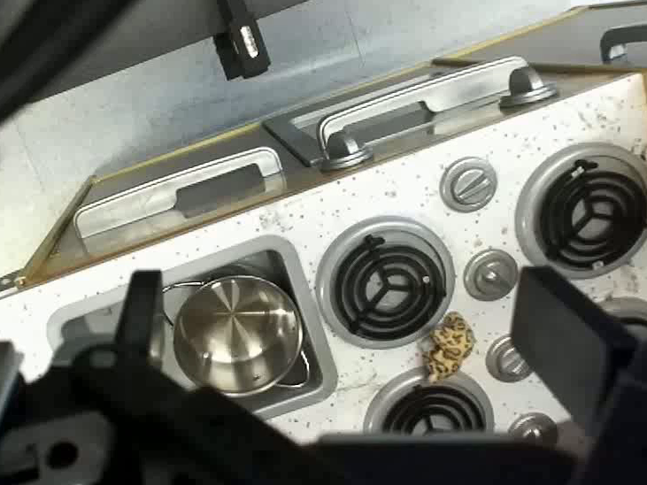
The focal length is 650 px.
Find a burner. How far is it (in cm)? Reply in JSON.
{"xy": [386, 275], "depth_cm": 62.9}
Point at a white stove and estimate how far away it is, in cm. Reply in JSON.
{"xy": [418, 219], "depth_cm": 62.6}
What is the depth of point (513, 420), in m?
0.682
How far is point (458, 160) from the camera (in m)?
0.614
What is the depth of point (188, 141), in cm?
120.5
